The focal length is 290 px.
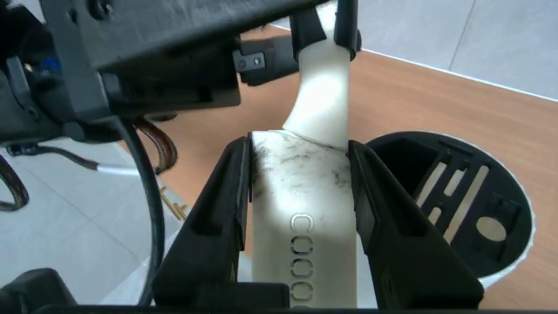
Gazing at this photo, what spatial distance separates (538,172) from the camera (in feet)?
1.557

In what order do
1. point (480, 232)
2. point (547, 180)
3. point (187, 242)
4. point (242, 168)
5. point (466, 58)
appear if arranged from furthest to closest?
point (466, 58) > point (547, 180) > point (480, 232) > point (242, 168) > point (187, 242)

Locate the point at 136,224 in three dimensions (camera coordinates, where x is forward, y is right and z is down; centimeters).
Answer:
(114.6, -56.4, 27.4)

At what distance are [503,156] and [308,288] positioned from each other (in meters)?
0.551

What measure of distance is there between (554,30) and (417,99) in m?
0.252

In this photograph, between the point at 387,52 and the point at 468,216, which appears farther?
the point at 387,52

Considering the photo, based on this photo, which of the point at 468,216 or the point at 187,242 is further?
the point at 468,216

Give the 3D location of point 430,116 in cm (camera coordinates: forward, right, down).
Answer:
(60.6, 32.8, -8.6)

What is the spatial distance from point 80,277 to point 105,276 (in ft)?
0.325

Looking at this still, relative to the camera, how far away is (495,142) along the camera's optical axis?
52.6 centimetres

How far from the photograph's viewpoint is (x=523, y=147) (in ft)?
1.674

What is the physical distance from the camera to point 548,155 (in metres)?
0.494

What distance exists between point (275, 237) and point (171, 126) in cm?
63.0

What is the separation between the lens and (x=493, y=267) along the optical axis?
20.0 centimetres

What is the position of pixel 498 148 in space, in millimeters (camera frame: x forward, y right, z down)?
(516, 405, -14)

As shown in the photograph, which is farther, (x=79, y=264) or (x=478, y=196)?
(x=79, y=264)

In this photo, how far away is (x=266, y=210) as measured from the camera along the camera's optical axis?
0.389 feet

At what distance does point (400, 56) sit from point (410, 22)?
0.090 meters

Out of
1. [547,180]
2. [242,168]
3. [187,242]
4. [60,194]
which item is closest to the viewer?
[187,242]

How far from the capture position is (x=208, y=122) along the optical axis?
68.1 centimetres

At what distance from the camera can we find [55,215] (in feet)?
2.940

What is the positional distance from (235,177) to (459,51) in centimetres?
73.3

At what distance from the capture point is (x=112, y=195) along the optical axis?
3.351 feet
